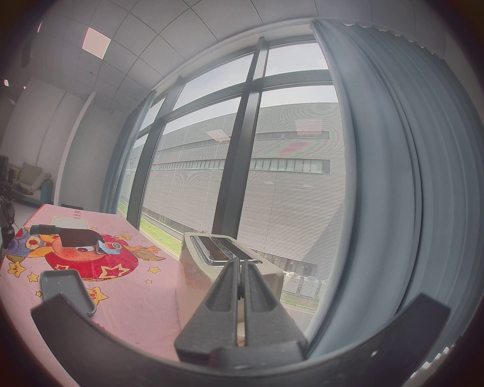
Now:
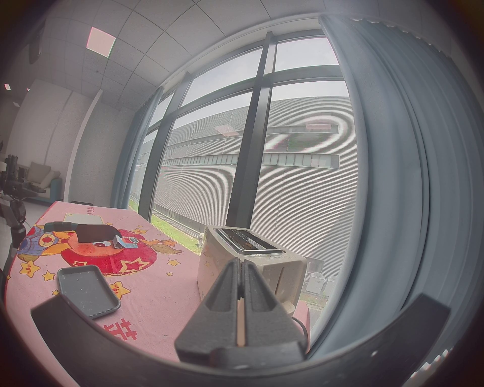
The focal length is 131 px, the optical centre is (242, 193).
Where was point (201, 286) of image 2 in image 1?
[178, 295]
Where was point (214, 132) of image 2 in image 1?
[206, 137]
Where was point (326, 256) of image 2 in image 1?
[318, 263]
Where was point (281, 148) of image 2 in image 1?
[273, 154]
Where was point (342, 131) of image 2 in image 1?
[332, 135]
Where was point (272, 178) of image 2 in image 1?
[264, 182]
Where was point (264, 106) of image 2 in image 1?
[253, 111]
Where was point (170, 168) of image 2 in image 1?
[161, 173]
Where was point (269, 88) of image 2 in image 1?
[258, 93]
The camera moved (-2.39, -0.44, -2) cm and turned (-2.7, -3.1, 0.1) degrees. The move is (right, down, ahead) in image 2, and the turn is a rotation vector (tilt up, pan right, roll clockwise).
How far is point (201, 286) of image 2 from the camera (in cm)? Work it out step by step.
Same point in image 1: (178, 295)
Lens distortion: too large to triangulate
Depth ~ 24.3 cm
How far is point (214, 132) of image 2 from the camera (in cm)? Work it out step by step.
Same point in image 1: (206, 137)
Lens distortion: small
Corrected for the turn = (206, 137) rotated by (2.7, 3.1, -0.1) degrees = (213, 130)
Shift in y = 130 - 132 = -2 px, too small to triangulate
Depth ~ 104.2 cm
